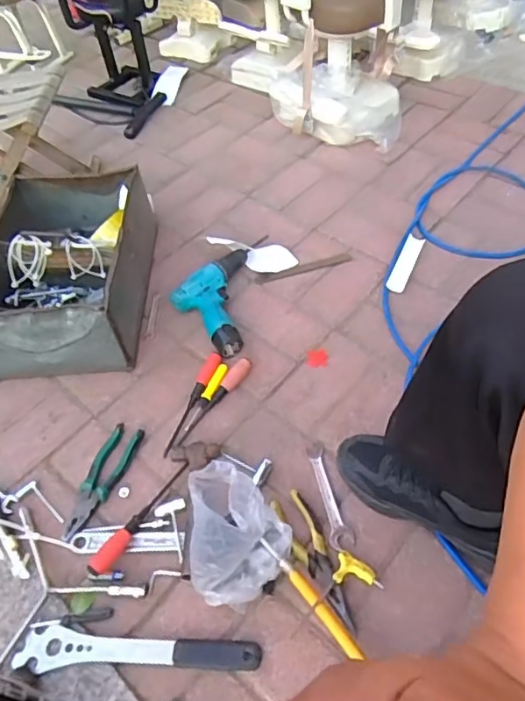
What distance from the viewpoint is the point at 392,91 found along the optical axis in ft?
4.619

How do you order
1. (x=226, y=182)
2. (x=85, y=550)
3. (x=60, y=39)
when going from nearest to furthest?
1. (x=85, y=550)
2. (x=226, y=182)
3. (x=60, y=39)

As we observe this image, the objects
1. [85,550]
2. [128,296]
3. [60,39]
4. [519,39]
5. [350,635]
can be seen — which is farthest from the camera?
[60,39]

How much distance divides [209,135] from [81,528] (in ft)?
3.369

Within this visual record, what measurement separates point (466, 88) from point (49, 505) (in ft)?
4.767

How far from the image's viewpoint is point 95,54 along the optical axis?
1759 millimetres

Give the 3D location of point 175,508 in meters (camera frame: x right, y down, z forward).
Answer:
(-0.126, 0.225, 0.840)

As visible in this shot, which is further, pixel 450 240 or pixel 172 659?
pixel 450 240

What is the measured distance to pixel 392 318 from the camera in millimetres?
1035

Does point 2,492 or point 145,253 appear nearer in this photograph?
point 2,492

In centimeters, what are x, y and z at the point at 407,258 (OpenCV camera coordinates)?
(29.3, -18.9, 110.4)

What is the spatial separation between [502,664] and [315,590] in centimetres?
52.8

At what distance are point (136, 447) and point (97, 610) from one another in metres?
0.234

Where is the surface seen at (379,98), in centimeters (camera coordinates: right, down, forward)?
(30.4, -65.8, 137.9)

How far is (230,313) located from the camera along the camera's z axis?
1.044 meters

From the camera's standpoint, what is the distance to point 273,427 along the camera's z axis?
92.1 centimetres

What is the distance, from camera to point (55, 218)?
46.86 inches

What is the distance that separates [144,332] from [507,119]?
1080 mm

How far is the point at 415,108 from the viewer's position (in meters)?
1.449

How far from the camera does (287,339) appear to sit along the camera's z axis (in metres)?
1.027

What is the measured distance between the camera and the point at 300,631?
0.743m

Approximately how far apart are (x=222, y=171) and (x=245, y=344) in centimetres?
52.9
